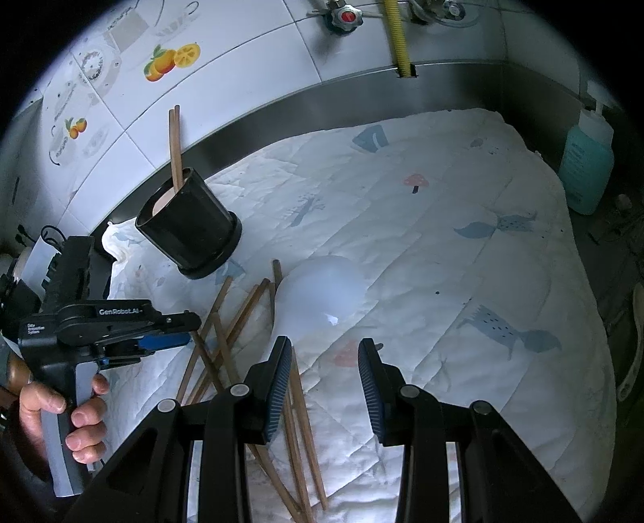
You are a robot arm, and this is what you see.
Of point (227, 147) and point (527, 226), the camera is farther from point (227, 147).
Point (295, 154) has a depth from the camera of 0.325 m.
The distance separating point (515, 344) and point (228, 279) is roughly 0.294 m.
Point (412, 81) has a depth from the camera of 0.249 m.
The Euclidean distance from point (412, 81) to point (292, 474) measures 0.463 m.
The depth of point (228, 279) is 0.277 m.
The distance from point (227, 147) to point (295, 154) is 0.111 m.
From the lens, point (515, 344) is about 0.136 m away.
